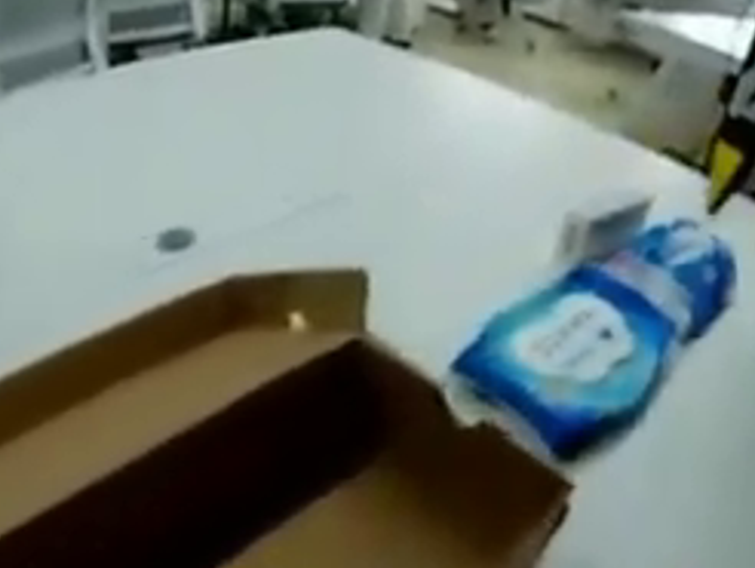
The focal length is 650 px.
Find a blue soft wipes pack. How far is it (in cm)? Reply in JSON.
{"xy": [569, 360], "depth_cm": 47.6}
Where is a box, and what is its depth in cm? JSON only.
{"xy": [228, 446], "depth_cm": 32.3}
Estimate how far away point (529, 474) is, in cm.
32.8
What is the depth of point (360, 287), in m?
0.388
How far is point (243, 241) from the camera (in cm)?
59.0
